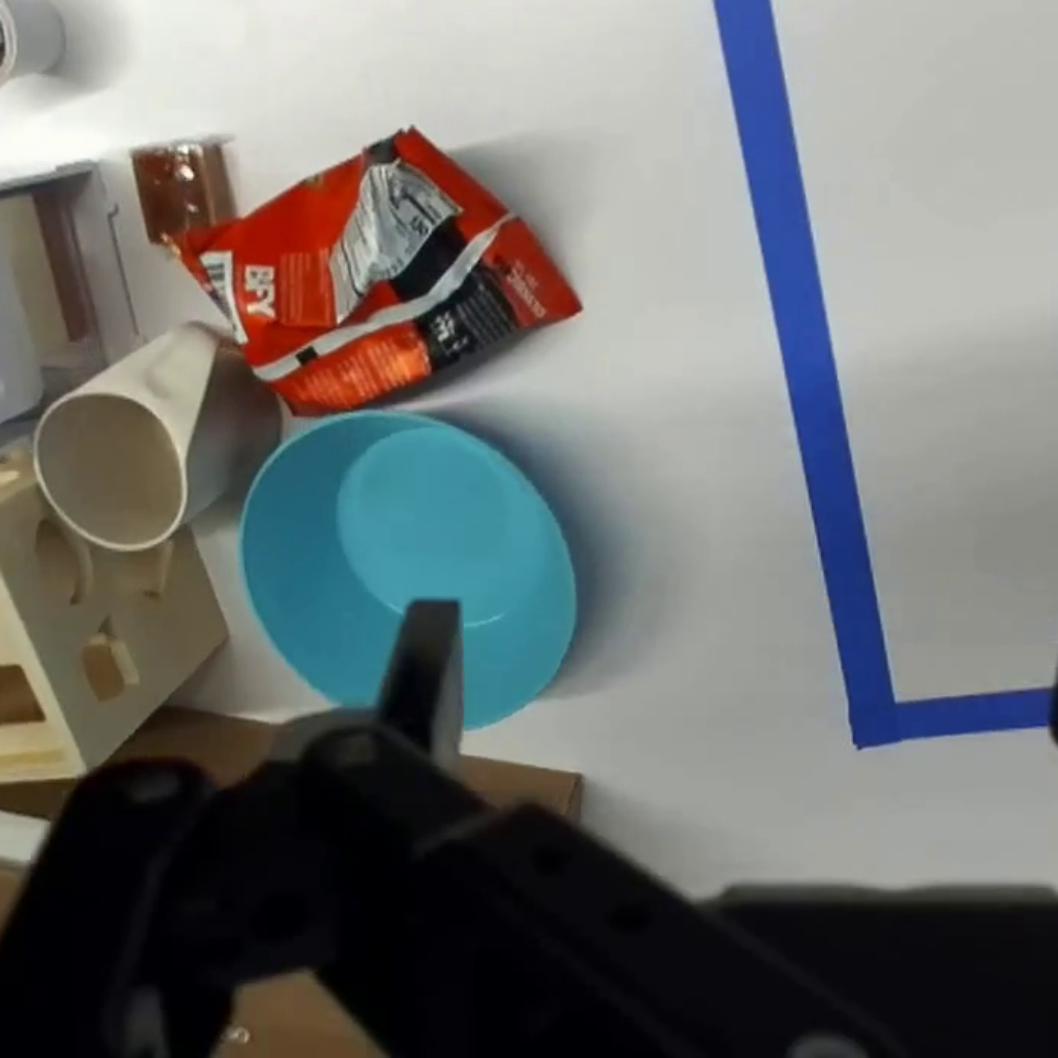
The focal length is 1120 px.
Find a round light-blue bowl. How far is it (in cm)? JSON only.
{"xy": [408, 548], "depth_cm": 61.2}
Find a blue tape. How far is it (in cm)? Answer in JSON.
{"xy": [810, 376], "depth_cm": 53.1}
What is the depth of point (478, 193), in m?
0.479
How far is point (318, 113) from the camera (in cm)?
53.3
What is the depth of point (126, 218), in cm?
57.2
